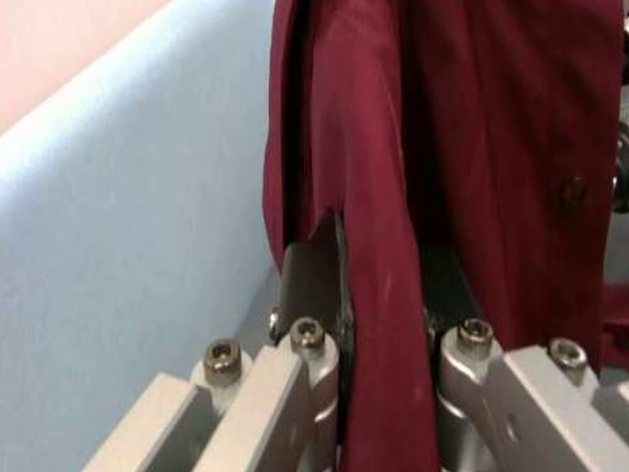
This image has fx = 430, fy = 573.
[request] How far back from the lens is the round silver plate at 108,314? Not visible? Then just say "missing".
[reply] missing
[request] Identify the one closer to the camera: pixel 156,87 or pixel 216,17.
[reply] Pixel 156,87
